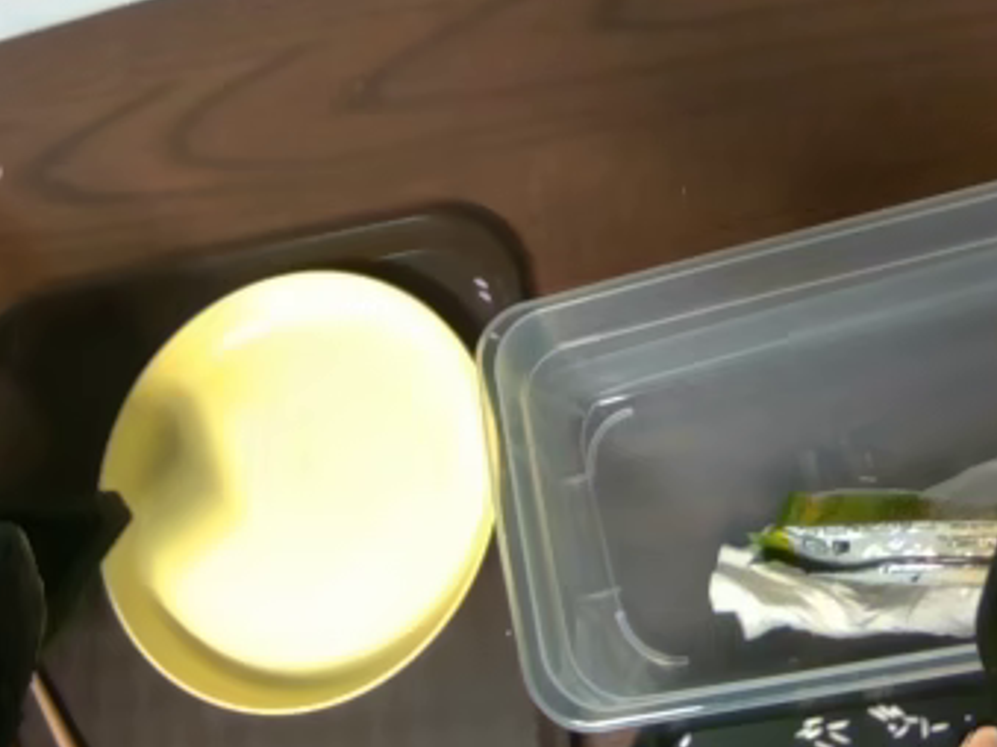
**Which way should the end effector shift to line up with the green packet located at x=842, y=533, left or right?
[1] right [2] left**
1

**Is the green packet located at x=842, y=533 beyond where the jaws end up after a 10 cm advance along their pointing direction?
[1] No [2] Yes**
2

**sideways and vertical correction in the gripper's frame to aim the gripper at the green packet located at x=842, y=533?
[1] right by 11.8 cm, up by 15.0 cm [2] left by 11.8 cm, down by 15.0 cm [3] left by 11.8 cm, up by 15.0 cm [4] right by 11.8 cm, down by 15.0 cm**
4

